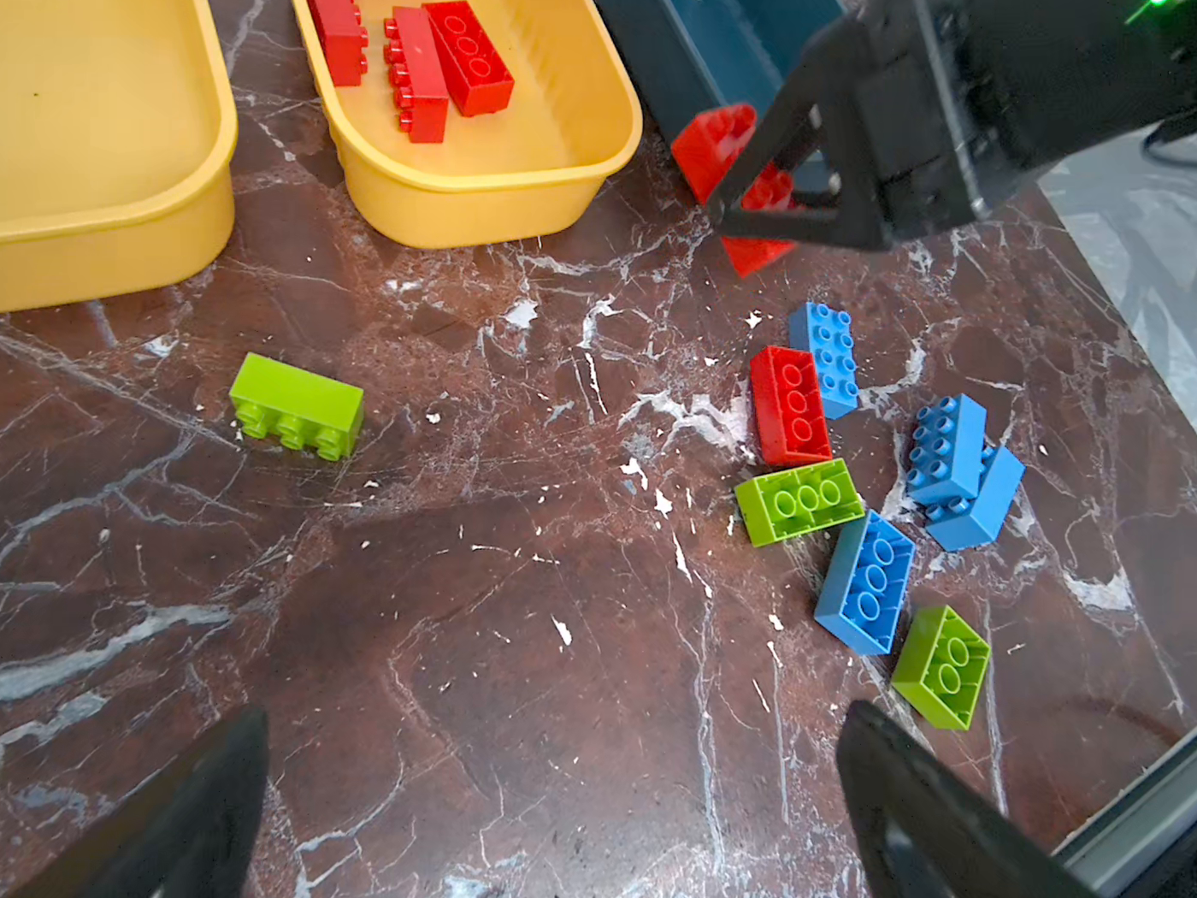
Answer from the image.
Q1. From the viewpoint of someone standing in front of the camera but facing toward the lens, on which side, right or left, does the red lego at (472, 65) sit relative to the blue brick at (865, 581)?
A1. right

Q2. Were the green lego at (301, 407) swapped with the blue brick at (865, 581), would the green lego at (301, 407) move toward the left side of the frame?
A2. no

Q3. Suppose I rotate this shot 90° counterclockwise to make it portrait. Will the green brick at (803, 500) sit lower or higher in the frame than the red lego at (472, 65)?
A3. higher

Q4. Taking error as where the robot ended minus where it should be, in image x increasing rightward: if it should be at the green brick at (803, 500) but ended at the green lego at (301, 407), is the error positive or negative?
A4. negative

Q5. If you cropped rows off the top of the photo one at a time, which of the red lego at (472, 65) or the green brick at (803, 500) would disappear first?
A5. the red lego

